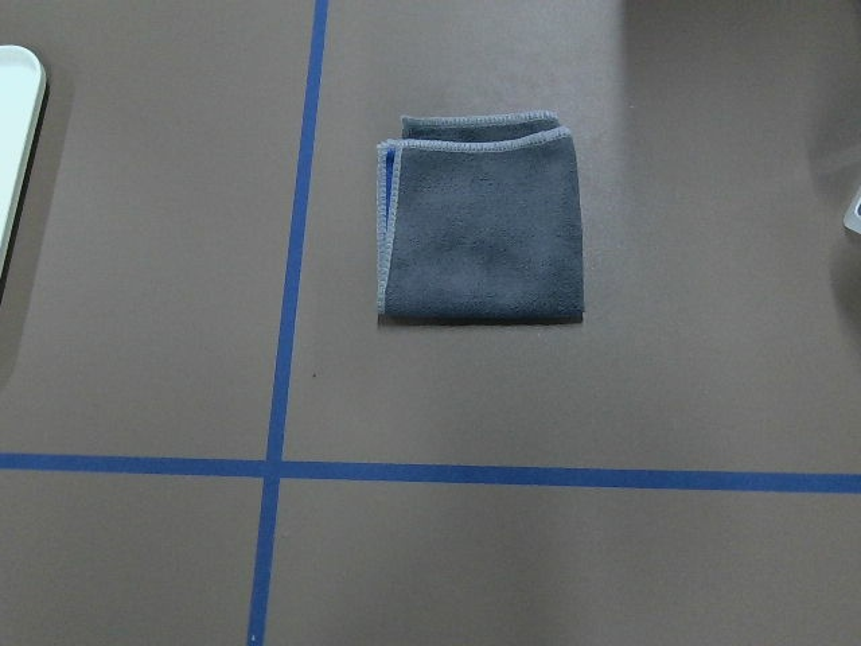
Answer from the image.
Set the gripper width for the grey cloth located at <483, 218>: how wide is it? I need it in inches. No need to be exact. 5 inches
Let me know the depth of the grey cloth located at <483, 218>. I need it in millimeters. 387 millimeters
